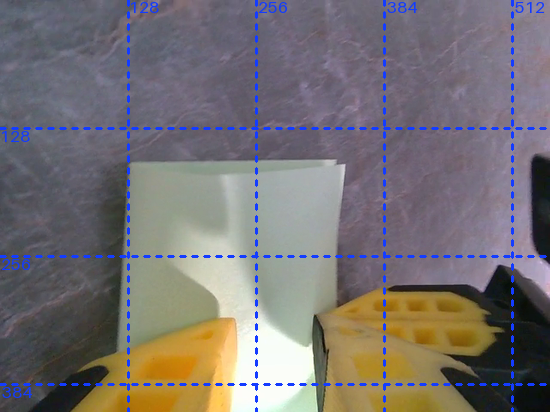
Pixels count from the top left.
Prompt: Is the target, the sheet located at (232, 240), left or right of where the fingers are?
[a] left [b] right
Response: [a]

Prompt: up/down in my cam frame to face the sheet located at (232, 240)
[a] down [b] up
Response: [b]

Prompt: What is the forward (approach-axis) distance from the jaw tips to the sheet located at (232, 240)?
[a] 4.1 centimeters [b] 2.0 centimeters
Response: [b]

